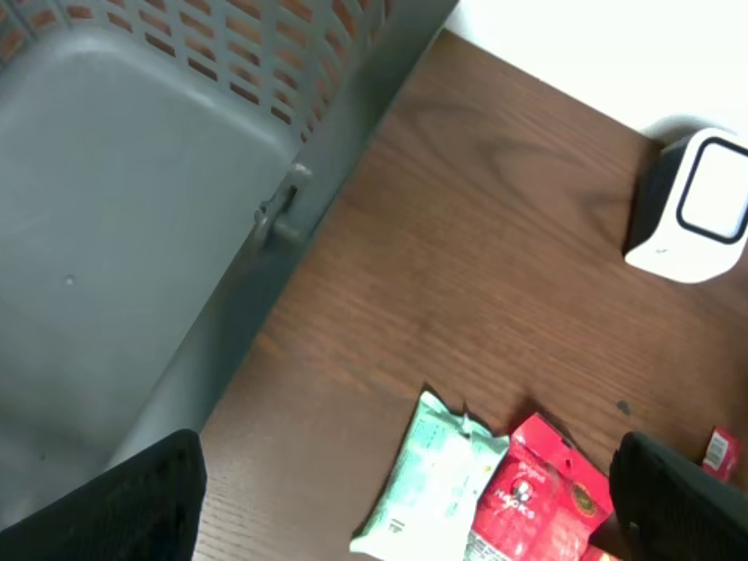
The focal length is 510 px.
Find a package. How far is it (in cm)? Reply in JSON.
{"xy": [451, 457], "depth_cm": 39.8}
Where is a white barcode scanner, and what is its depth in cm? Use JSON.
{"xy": [700, 194], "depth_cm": 44.4}
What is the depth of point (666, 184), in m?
0.459
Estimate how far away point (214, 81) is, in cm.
39.5
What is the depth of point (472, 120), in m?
0.488
